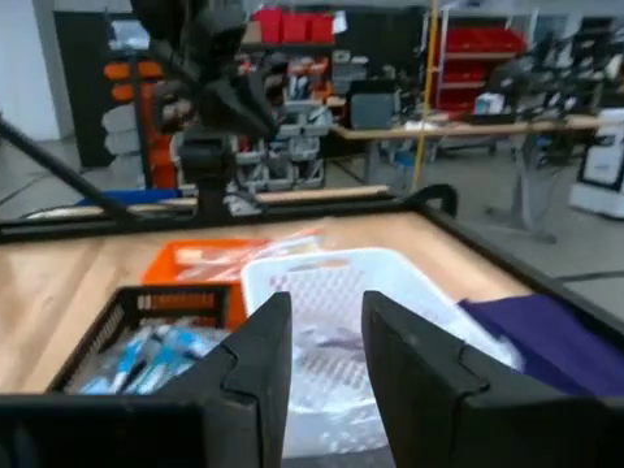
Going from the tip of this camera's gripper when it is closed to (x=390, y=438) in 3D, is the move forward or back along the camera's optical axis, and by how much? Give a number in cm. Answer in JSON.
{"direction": "back", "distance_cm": 2.4}

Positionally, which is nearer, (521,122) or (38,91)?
(521,122)

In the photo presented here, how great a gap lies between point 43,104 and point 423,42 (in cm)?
425.7

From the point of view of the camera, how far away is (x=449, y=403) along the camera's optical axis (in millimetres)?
62

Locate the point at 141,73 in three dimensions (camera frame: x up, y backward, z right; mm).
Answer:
(922, -2340, -983)

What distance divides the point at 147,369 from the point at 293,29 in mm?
2185

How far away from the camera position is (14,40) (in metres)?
4.236

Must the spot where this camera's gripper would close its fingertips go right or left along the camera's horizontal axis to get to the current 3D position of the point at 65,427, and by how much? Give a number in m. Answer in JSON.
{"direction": "left", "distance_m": 0.024}

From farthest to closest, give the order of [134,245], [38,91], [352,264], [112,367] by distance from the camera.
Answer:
1. [38,91]
2. [134,245]
3. [352,264]
4. [112,367]

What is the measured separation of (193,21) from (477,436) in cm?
48.5

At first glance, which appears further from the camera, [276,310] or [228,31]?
[228,31]

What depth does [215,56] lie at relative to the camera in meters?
0.448

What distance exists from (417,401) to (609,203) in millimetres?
3876

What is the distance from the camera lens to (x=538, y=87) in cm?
299.3

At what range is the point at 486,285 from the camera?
52.3 centimetres

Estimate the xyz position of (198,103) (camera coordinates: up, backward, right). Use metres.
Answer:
(0.138, -0.436, -0.121)

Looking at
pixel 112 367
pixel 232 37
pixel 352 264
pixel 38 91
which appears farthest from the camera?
pixel 38 91

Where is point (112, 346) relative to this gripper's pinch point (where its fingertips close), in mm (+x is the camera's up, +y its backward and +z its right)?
(-80, -246, -179)

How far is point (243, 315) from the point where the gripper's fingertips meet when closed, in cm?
30.9

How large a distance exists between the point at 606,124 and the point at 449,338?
349.2cm

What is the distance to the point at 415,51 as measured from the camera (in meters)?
4.694

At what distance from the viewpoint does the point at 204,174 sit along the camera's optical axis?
674 millimetres

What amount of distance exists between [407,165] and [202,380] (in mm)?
4224

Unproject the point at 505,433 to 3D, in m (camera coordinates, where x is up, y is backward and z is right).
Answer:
(-0.023, -0.049, 0.022)

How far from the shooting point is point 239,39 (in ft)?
1.488

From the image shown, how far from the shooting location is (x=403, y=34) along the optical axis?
15.201ft

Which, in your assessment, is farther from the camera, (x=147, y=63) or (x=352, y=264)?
(x=147, y=63)
